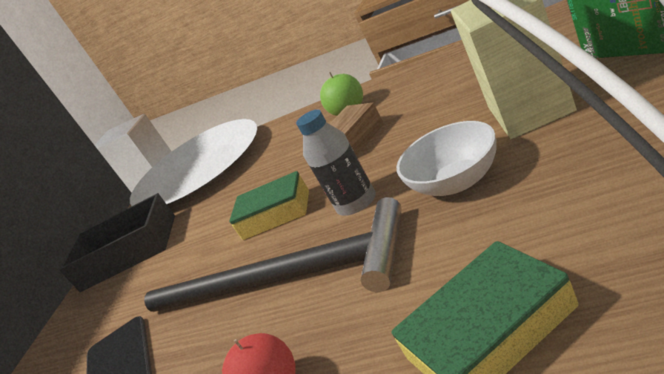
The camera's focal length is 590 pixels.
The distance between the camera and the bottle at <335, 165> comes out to 636 mm.
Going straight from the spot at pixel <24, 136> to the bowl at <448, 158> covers 736 mm.
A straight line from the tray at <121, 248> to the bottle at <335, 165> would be 360 mm long.
